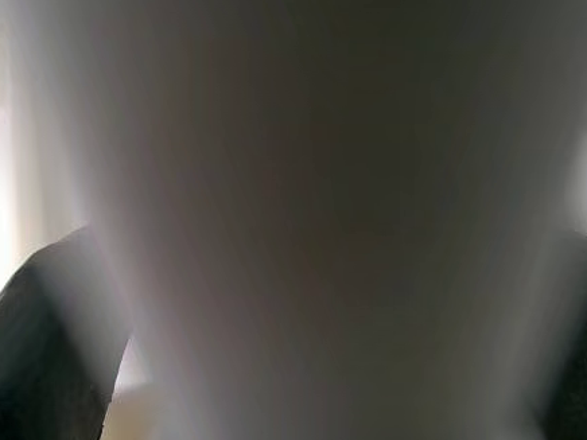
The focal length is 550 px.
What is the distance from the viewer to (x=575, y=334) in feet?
0.24

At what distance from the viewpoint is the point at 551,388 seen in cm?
7.8

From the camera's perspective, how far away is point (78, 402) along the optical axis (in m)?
0.07

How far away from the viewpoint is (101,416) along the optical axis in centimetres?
7.9

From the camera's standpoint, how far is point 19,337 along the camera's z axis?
0.206 ft
